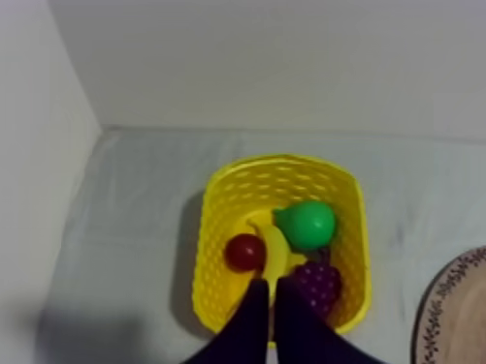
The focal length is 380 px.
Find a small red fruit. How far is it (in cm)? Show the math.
Position in the image: (245, 245)
Endpoints: (225, 252), (265, 252)
Apparent size = 265 - 225 = 40 px
Actual size ~ 5.1 cm
Depth = focal length * actual size / apparent size = 380 * 5.1 / 40 = 48.4 cm
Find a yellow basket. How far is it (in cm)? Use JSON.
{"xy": [266, 182], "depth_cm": 49.9}
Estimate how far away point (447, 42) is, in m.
0.458
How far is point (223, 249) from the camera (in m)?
0.467
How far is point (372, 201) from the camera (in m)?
0.558
